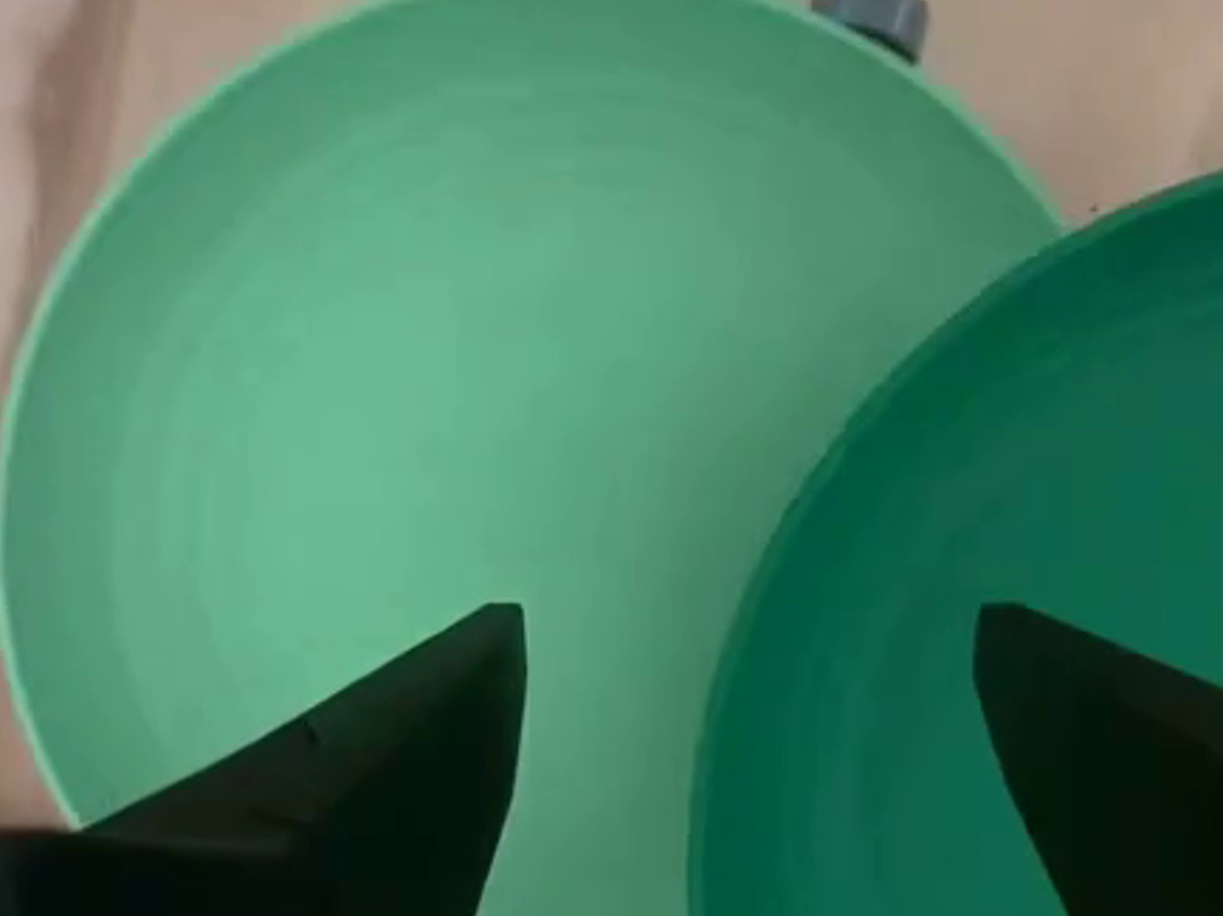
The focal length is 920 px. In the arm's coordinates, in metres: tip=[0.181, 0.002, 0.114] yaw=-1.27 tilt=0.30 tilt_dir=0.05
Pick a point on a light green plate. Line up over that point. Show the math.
Light green plate: at (387, 376)
Where the gripper would land: (677, 538)
Error right in the picture ≈ -0.072 m
Error up in the picture ≈ 0.041 m
Picture right, in the arm's axes = (cos(yaw), sin(yaw)) = (cos(-1.27), sin(-1.27)) = (0.296, -0.955)
Picture up, in the arm's axes = (-sin(yaw), cos(yaw)) = (0.955, 0.296)
Move = error right × picture right + error up × picture up = -0.072 × (0.296, -0.955) + 0.041 × (0.955, 0.296) = (0.018, 0.081) m
Target = tip + move = (0.181, 0.002) + (0.018, 0.081) = (0.199, 0.083) m
Length of the move = √(0.018² + 0.081²) = 0.083 m
Lined up before moving (within 0.02 m)? 0.083 ≥ 0.02, so no
